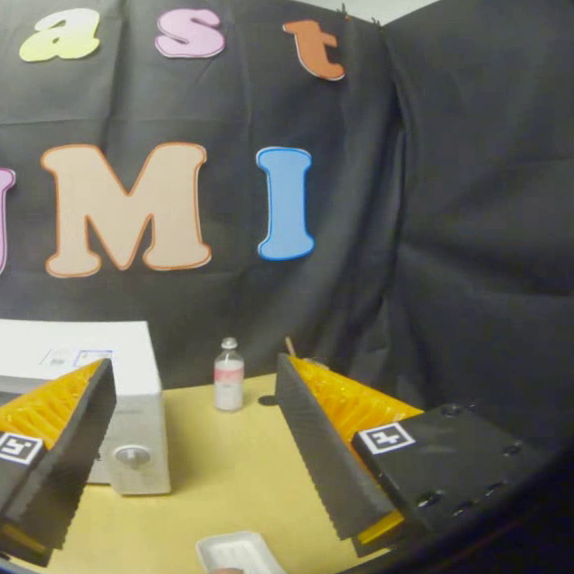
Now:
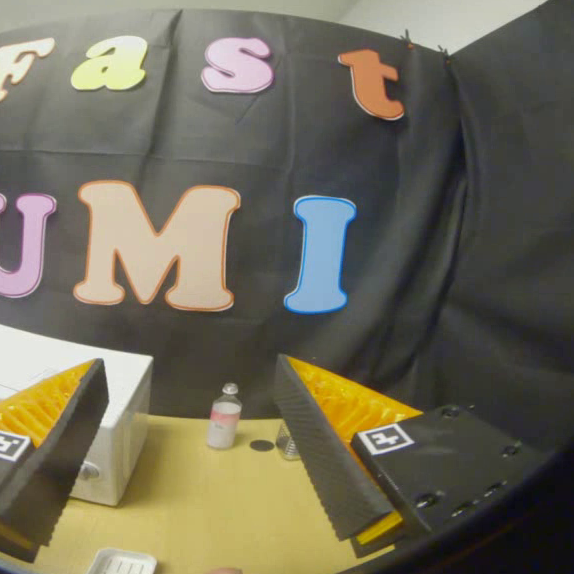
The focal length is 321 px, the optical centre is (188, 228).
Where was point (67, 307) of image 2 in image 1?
[39, 286]
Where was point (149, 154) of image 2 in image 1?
[110, 117]
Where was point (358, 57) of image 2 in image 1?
[300, 26]
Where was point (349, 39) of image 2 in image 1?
[290, 11]
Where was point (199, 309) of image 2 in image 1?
[178, 267]
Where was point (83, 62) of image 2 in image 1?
[32, 35]
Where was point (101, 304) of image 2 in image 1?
[77, 276]
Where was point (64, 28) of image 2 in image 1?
[7, 7]
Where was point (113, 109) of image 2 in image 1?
[68, 77]
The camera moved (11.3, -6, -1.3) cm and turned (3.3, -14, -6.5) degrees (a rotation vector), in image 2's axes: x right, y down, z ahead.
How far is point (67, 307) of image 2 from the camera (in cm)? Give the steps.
Same point in image 1: (39, 286)
Lens distortion: too large to triangulate
Estimated depth ~ 71.3 cm
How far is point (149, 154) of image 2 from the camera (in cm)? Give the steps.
Same point in image 1: (110, 117)
Lens distortion: too large to triangulate
Estimated depth ~ 73.1 cm
